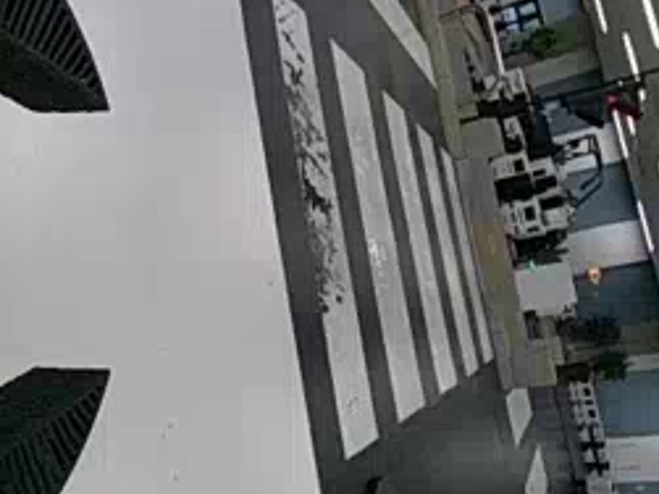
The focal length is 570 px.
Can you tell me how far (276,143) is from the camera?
2437 mm

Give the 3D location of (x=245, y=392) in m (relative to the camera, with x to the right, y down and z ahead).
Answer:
(-0.075, 0.129, 0.506)

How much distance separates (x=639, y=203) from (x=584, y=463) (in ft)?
20.30

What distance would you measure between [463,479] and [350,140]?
8.100ft

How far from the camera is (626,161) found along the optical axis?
1395.2 cm

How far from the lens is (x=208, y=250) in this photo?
1.644 ft

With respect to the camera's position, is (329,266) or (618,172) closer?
(329,266)

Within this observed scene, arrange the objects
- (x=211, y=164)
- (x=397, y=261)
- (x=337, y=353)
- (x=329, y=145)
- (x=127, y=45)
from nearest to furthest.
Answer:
1. (x=127, y=45)
2. (x=211, y=164)
3. (x=337, y=353)
4. (x=329, y=145)
5. (x=397, y=261)

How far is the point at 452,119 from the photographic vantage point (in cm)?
653.2

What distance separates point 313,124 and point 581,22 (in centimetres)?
1415.7

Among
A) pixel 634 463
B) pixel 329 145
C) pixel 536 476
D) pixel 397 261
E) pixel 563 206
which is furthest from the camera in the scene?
pixel 634 463

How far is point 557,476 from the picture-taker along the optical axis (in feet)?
30.11

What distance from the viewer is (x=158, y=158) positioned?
46.5 centimetres

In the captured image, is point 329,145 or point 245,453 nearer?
point 245,453

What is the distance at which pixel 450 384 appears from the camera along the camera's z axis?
13.839ft

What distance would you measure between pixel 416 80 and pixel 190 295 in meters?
5.45

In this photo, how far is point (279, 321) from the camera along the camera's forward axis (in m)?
0.59

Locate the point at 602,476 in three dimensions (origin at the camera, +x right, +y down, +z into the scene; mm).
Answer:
(6262, 5295, 13459)

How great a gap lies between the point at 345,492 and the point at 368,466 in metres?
0.30

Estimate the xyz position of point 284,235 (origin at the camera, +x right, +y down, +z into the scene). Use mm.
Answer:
(-186, -49, 2320)

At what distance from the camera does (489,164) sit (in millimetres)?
8076

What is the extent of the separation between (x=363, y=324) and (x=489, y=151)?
4344 mm
